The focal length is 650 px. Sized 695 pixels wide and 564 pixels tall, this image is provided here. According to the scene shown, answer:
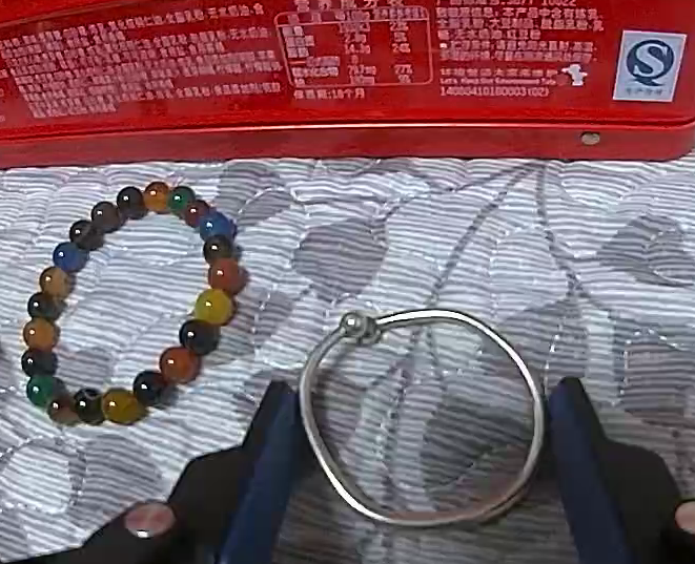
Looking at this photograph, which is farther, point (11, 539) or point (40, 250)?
point (40, 250)

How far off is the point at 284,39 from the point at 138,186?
0.214 ft

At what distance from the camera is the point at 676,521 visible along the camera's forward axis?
68 mm

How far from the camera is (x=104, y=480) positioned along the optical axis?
0.126 meters

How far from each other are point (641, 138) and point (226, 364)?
0.111m

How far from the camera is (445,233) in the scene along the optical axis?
0.483 feet

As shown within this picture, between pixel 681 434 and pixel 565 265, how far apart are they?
0.150 feet

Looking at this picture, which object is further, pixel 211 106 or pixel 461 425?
pixel 211 106

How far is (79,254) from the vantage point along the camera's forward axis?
16.0 cm

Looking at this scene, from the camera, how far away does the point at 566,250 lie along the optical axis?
13.9cm

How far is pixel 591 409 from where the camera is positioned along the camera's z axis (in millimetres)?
101

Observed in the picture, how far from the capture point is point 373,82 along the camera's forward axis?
0.470 feet

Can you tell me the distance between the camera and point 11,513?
4.86 inches

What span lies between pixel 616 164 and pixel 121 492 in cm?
13.8

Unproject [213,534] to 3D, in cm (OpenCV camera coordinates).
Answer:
(-1.7, 3.2, 7.7)

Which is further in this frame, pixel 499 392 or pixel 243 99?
pixel 243 99

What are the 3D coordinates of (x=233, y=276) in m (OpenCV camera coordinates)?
(-0.026, -0.001, 0.144)

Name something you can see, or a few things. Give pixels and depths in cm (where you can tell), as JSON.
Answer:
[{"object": "bead bracelet", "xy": [136, 301]}, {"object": "red tin box", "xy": [318, 68], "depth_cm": 14.2}, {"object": "thin silver bangle", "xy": [423, 415]}]
